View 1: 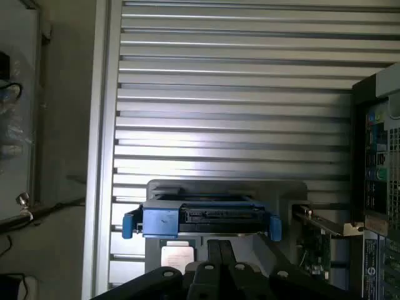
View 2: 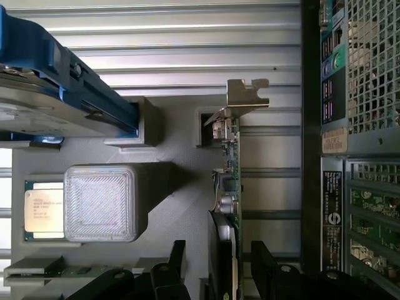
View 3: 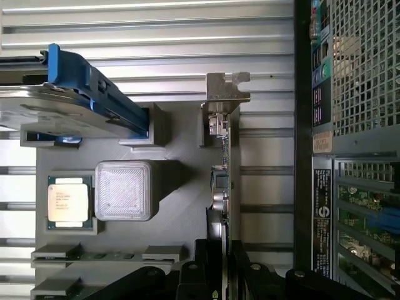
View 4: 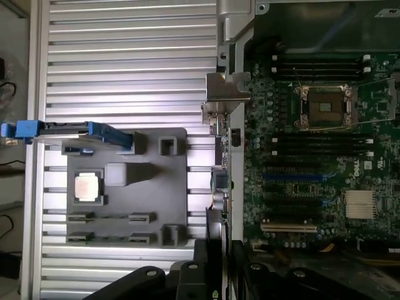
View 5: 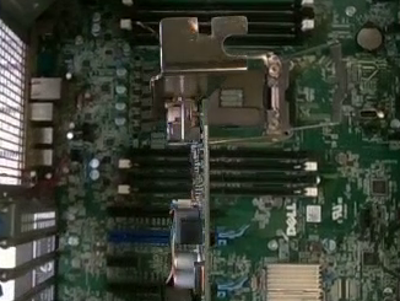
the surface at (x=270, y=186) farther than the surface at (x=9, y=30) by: 77 mm.
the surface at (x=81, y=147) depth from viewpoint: 401 mm.
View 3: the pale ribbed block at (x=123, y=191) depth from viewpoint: 115 mm.
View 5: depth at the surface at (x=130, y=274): 393 mm.
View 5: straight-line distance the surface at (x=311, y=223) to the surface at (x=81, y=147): 200 mm.
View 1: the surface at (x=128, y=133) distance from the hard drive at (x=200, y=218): 205 mm.
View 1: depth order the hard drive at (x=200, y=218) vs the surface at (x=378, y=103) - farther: The surface at (x=378, y=103).
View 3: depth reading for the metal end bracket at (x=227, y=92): 129 mm.
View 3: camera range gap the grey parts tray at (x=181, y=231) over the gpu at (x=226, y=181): 107 mm.
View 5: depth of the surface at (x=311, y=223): 404 mm.
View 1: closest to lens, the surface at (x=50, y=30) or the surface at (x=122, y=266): The surface at (x=122, y=266).
